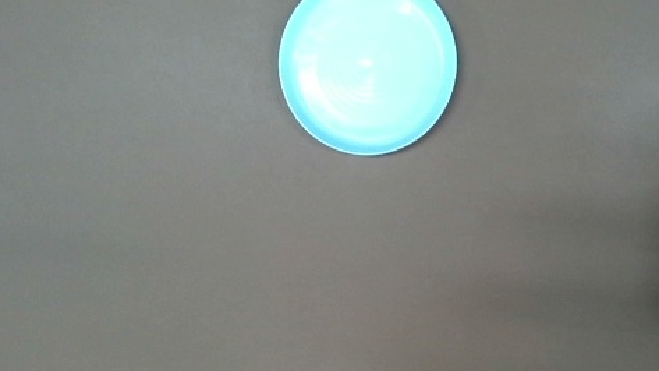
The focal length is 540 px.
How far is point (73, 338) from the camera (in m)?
0.651
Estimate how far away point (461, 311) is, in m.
0.612
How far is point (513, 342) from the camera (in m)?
0.614
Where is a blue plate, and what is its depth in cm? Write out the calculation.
Position in the image: (367, 50)
Opposite edges: (279, 62), (456, 62)
Size in pixels = 456 − 279 = 177 px
True size ≈ 18.4 cm
Distance = focal length × true size ÷ size in pixels = 540 × 18.4 ÷ 177 = 56.1 cm
